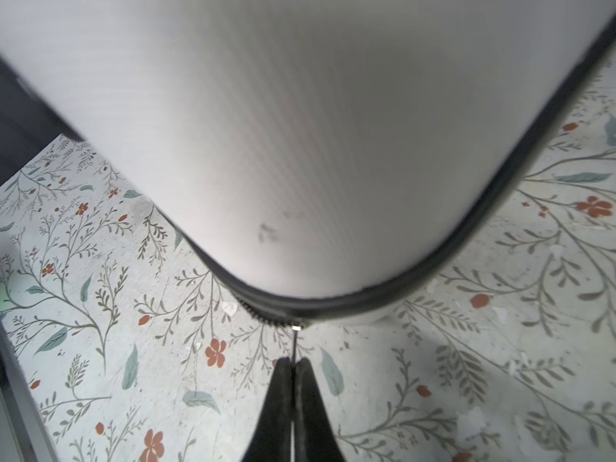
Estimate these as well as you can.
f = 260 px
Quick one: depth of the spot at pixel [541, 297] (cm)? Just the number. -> 15.6
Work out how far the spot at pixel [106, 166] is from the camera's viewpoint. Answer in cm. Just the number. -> 34.8
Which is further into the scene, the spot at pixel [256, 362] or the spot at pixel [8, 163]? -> spot at pixel [8, 163]
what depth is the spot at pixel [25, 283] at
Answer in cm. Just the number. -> 27.4
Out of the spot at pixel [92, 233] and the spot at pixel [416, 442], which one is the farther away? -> spot at pixel [92, 233]
